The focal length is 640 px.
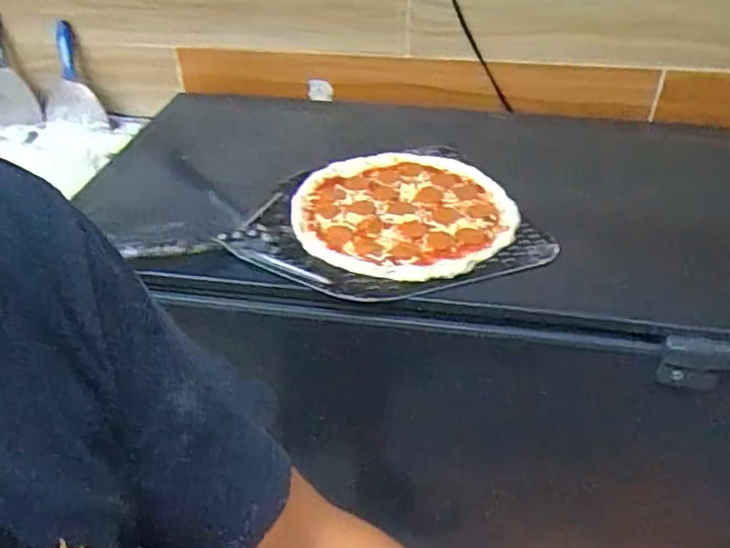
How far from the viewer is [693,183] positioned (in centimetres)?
118.2

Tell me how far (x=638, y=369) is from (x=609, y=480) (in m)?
0.29

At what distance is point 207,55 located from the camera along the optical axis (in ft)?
5.01

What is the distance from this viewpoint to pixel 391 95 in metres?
1.33

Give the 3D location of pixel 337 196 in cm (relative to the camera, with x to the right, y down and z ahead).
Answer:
(-4.0, -11.6, 94.9)

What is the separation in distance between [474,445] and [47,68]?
1.18m

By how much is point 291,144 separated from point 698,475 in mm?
912

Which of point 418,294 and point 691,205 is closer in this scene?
point 418,294

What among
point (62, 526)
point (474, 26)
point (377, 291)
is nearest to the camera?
point (62, 526)

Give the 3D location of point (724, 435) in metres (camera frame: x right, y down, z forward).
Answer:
(0.530, 0.238, 0.939)

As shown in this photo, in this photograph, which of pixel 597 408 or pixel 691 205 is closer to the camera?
pixel 597 408

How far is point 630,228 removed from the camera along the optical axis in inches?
51.22

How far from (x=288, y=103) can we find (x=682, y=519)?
107.6cm

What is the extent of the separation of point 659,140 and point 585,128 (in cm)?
13.3

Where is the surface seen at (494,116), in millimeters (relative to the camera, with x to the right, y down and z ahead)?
(262, -321, 1295)

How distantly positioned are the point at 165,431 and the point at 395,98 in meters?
1.15

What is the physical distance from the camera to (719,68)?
49.27 inches

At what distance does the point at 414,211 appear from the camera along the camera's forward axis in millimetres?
932

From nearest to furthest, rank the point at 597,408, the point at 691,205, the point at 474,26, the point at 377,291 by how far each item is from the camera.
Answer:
the point at 377,291 → the point at 597,408 → the point at 691,205 → the point at 474,26

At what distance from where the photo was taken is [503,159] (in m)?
1.28

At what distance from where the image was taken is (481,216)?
0.92 meters

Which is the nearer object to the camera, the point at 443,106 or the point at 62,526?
the point at 62,526

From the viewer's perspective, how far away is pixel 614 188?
1240 mm
